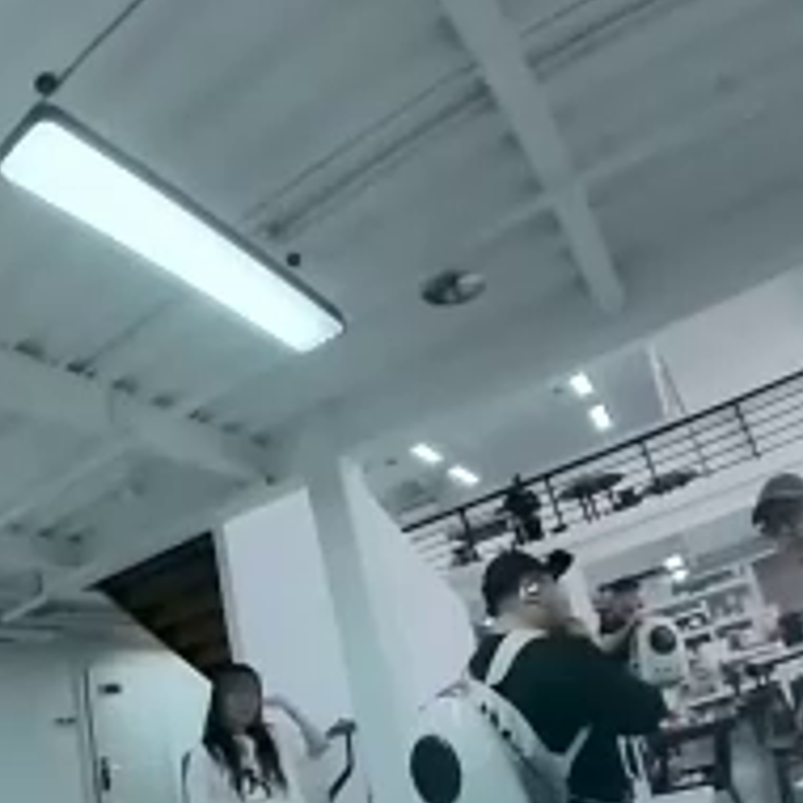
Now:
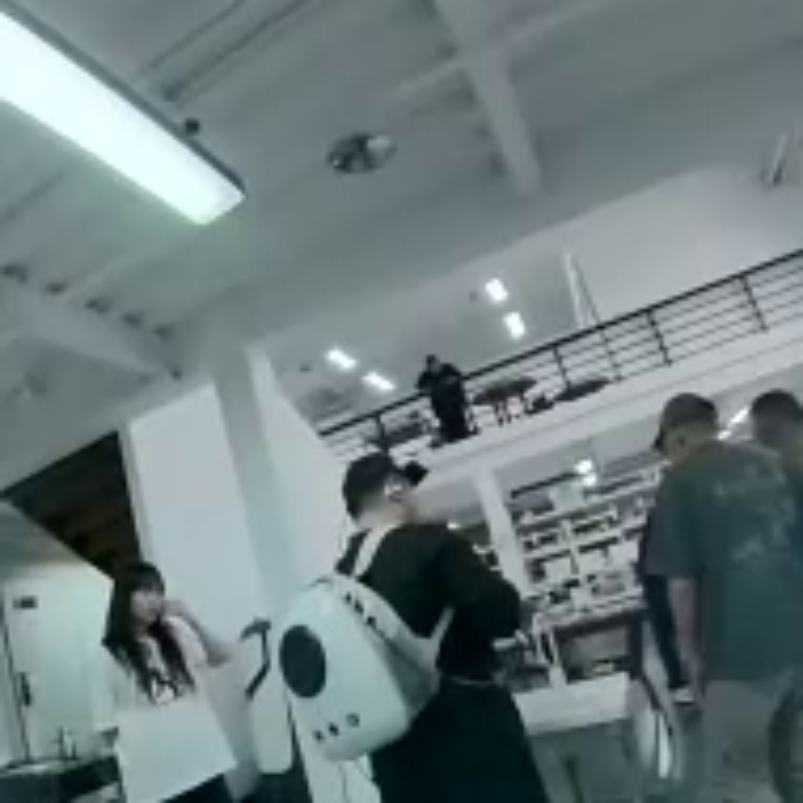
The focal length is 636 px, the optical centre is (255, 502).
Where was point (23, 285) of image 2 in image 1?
[132, 398]
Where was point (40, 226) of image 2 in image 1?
[150, 346]
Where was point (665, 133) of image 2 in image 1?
[742, 245]
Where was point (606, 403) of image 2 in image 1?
[695, 497]
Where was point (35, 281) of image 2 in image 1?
[143, 394]
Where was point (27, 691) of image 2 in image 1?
[107, 775]
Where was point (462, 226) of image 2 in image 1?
[549, 342]
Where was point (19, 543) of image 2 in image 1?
[109, 630]
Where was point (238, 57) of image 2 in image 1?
[337, 199]
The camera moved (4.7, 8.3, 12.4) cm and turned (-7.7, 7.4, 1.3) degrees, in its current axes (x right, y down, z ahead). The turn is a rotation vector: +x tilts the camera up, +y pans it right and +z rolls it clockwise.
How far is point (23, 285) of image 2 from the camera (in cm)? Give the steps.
Match in image 1: (132, 398)
Lens distortion: too large to triangulate
Estimated depth: about 244.2 cm
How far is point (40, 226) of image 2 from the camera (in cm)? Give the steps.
Match in image 1: (150, 346)
Lens distortion: too large to triangulate
Estimated depth: about 216.2 cm
